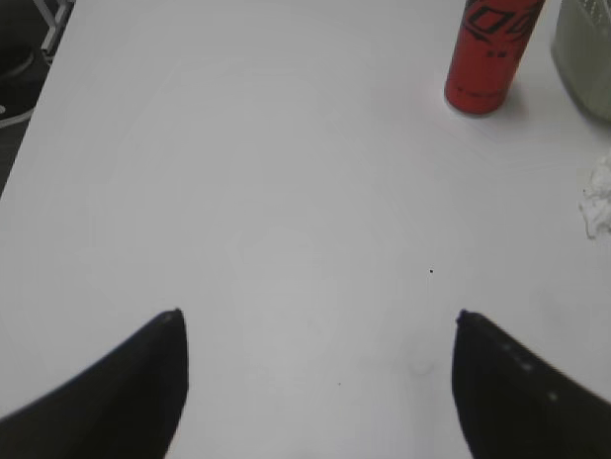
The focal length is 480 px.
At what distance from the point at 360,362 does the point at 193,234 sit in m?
0.174

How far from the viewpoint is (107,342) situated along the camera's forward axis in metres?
0.371

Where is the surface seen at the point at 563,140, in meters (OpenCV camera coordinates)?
(0.234, -0.081, 0.441)

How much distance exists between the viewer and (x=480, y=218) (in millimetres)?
407

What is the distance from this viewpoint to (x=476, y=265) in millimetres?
386

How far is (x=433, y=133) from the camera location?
45.3 cm

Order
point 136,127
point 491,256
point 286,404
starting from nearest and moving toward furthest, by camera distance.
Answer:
point 286,404, point 491,256, point 136,127

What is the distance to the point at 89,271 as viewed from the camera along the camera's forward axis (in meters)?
0.401

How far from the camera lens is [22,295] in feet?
1.292

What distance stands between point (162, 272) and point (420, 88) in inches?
11.92

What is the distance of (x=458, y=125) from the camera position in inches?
17.97

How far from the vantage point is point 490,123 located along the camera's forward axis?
1.494 feet

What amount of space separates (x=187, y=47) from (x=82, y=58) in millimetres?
113

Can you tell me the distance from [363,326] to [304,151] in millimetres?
174

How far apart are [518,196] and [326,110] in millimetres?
194

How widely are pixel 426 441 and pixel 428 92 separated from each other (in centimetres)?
31.8

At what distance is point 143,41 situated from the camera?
0.537 metres

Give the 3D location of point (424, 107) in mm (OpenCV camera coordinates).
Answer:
(116, -119, 470)

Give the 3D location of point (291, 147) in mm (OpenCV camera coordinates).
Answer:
(-13, -77, 454)

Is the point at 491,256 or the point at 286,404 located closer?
the point at 286,404

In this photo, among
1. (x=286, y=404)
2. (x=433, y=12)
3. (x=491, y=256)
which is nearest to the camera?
(x=286, y=404)

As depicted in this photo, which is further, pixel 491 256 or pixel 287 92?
pixel 287 92

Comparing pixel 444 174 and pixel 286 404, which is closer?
pixel 286 404
